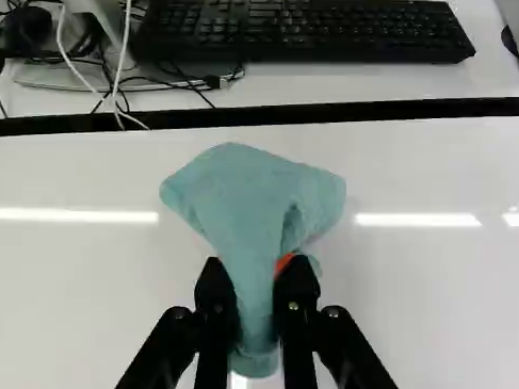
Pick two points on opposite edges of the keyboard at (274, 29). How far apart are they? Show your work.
Physical span ≈ 43.1 cm
Edge pixels: (140, 28), (464, 31)
Span in pixels = sqrt((464 - 140)^2 + (31 - 28)^2) = 324 px
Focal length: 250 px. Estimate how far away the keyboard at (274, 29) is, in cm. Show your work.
Distance = focal length * physical span / span in pixels = 250 * 43.1 / 324 = 33.3 cm
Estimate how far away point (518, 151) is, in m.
0.29
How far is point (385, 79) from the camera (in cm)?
33.1
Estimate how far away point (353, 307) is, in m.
0.24
